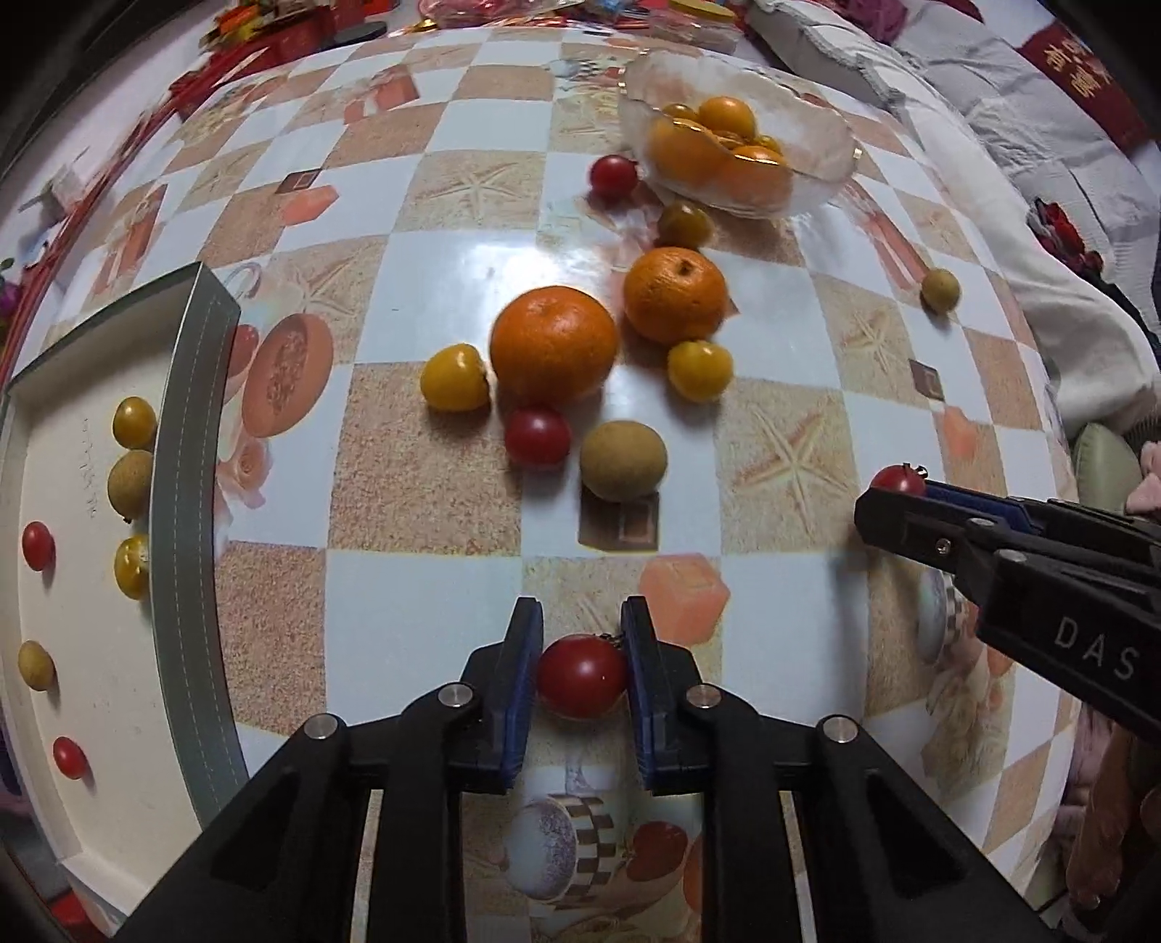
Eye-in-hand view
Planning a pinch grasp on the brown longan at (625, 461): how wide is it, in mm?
Roughly 25 mm.
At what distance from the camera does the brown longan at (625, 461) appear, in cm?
Close to 12.2 cm.
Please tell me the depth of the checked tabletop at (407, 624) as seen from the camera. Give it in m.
It's roughly 0.124 m from the lens.
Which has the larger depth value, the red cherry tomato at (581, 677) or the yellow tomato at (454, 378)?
My answer is the yellow tomato.
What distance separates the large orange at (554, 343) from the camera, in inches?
Its depth is about 4.6 in.
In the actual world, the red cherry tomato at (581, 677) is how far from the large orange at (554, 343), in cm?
About 8.7 cm.
